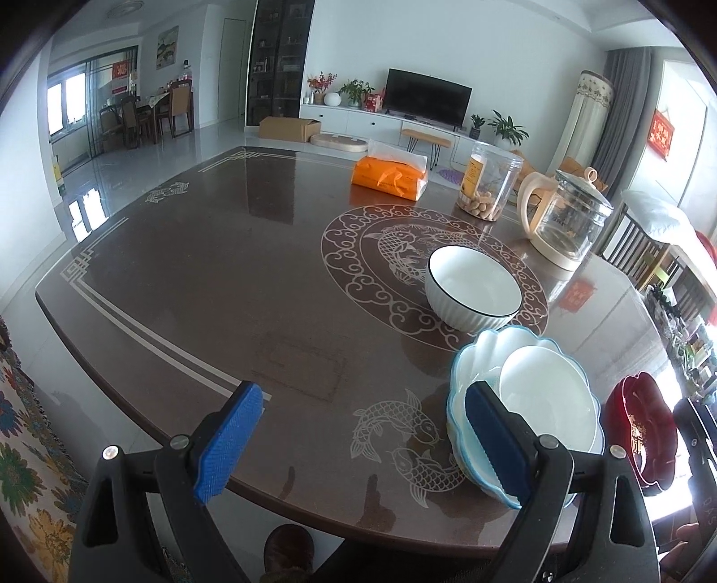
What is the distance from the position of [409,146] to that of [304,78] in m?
1.469

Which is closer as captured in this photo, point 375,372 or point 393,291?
point 375,372

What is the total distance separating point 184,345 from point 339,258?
0.722ft

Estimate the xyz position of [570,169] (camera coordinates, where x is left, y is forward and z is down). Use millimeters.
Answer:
(-1830, 1675, -1218)

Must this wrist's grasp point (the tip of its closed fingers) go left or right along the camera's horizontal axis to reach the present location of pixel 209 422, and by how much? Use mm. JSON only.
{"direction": "left", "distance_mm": 51}

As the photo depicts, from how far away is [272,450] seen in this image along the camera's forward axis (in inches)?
7.37

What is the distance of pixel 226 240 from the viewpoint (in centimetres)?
35.4

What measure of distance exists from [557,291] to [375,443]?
0.418 m

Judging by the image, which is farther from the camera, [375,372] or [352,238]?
[352,238]

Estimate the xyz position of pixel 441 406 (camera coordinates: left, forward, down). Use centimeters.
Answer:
(-7.2, 23.6, 9.0)

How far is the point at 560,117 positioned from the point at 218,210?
127.63 inches

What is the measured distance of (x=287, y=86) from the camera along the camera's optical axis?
2338 mm

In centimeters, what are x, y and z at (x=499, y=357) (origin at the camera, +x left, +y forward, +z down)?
(-13.7, 24.8, 4.9)

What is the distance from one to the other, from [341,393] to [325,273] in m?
0.157

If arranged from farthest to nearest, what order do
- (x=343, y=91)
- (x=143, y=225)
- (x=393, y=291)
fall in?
(x=343, y=91)
(x=143, y=225)
(x=393, y=291)

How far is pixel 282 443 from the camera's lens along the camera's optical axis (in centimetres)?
19.3

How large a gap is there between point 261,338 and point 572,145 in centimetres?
304.7

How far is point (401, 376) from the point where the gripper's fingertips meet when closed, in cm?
13.1

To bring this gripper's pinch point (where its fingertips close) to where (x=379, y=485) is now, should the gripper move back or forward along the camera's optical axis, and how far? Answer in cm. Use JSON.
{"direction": "forward", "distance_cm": 5.0}

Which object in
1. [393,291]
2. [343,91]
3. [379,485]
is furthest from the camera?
[343,91]

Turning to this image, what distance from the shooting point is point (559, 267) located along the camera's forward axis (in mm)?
473

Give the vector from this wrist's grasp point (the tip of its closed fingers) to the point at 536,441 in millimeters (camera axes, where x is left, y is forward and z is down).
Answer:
(-54, -65, 6)

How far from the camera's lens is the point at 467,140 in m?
2.259

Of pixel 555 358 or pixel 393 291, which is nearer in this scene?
pixel 555 358

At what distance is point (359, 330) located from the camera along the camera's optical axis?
282 millimetres

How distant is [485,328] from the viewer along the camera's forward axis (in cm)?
25.2

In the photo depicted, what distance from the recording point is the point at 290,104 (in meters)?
2.495
